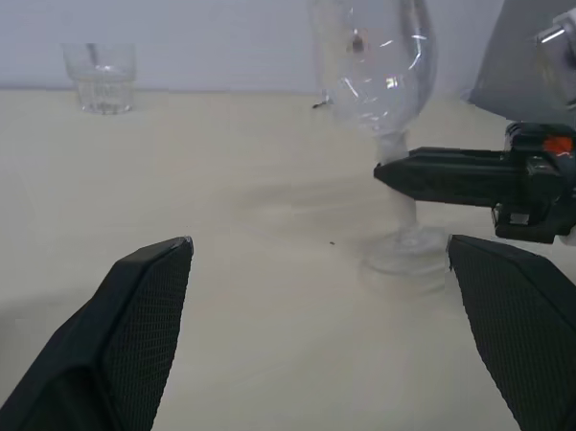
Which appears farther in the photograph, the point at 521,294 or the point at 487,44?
the point at 487,44

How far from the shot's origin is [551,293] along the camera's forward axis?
67 millimetres

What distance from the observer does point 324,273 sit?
10.40 inches

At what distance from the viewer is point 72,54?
0.44m

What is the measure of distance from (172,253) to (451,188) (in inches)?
6.68

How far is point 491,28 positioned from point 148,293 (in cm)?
96.1

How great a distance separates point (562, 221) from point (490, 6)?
784 mm

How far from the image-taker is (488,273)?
0.08 meters

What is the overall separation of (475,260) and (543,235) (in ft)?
0.47

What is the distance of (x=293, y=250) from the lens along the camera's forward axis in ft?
0.93

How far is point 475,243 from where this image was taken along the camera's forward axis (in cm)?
9.2

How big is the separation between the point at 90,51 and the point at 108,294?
496 mm

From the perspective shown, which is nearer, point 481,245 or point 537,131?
point 481,245

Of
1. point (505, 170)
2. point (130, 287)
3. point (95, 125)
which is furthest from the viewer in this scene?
point (95, 125)

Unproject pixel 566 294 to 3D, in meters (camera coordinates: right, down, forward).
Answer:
(0.050, 0.014, 0.067)

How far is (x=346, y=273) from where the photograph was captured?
26.7cm

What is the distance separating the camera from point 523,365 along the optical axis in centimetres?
7.1

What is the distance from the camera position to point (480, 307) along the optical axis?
0.09m

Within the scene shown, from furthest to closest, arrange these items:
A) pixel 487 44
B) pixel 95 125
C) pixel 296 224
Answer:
1. pixel 487 44
2. pixel 95 125
3. pixel 296 224

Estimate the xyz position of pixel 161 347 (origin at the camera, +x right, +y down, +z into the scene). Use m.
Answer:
(-0.026, 0.027, 0.078)

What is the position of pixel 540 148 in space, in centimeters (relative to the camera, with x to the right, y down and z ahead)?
(12.8, -3.4, 18.9)

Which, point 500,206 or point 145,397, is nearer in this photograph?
point 145,397

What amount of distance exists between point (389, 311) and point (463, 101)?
786 millimetres
